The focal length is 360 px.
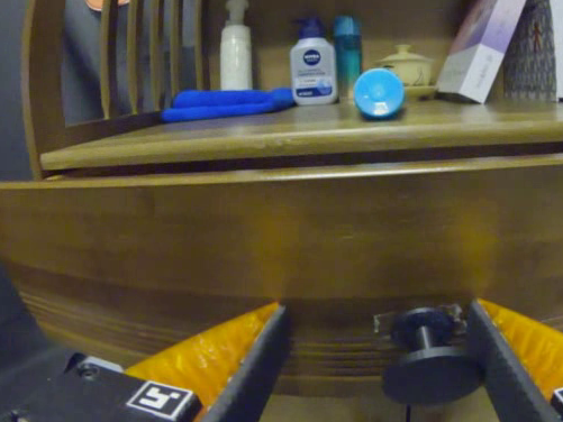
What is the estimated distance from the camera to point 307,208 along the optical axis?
0.446ft

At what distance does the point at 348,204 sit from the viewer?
0.432 ft

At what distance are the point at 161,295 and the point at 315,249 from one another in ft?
0.29

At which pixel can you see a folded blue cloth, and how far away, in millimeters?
(219, 103), 385 millimeters

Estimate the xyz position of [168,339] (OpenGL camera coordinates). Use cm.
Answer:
(-6.8, -8.3, -18.4)

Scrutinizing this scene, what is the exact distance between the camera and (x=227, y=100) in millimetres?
383

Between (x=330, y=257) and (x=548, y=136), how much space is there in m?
0.13

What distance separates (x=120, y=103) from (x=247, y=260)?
287 mm

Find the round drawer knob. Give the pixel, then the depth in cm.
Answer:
[430,361], 10.9 cm

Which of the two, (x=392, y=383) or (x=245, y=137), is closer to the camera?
(x=392, y=383)

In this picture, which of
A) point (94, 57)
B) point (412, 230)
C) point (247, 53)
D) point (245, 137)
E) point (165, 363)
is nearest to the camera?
point (165, 363)

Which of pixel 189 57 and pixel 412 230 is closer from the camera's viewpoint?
pixel 412 230

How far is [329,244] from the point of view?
0.458 ft

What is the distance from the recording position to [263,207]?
140mm

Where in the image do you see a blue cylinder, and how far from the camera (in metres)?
(379, 92), 0.191 metres

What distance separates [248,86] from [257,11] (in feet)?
0.47

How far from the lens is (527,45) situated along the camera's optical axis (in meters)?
0.33

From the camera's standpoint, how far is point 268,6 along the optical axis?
0.46m

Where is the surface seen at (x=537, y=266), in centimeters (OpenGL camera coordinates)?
(10.6, -3.1, -12.5)

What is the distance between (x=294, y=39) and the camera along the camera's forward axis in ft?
1.55
